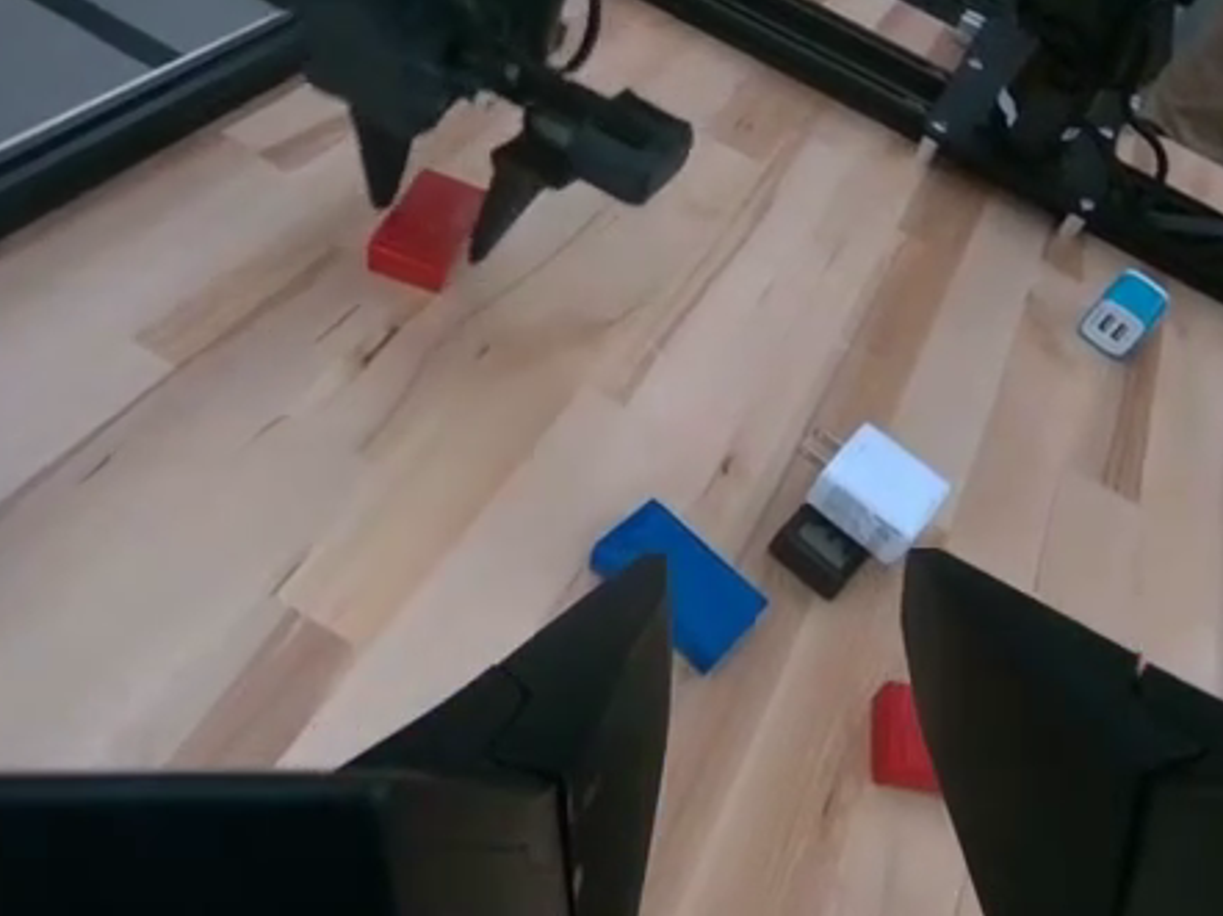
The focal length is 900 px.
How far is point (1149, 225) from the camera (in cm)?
58.7
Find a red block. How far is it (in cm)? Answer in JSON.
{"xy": [419, 242], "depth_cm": 40.5}
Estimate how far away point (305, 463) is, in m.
0.341
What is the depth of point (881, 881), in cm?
30.7
